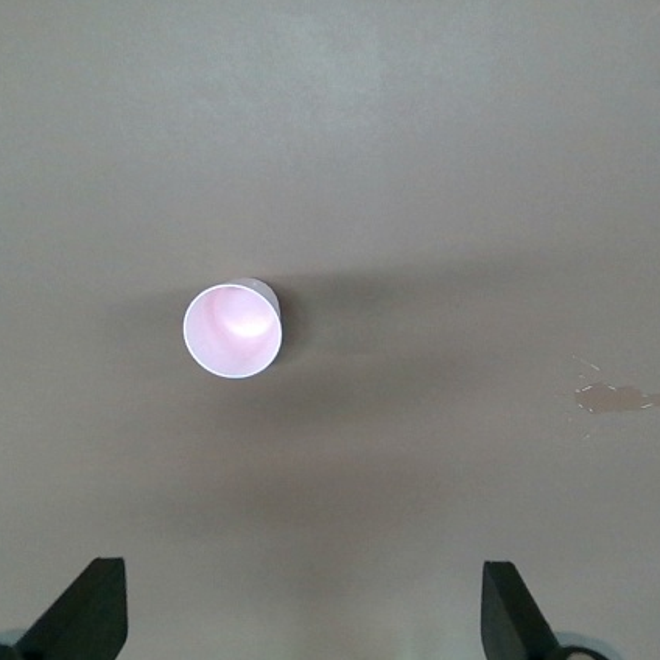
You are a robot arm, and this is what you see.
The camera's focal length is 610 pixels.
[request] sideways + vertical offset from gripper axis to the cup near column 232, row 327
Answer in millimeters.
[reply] It's 90mm left and 46mm up in the gripper's frame.
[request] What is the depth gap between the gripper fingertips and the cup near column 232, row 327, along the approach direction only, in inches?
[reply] Still 14.8in.
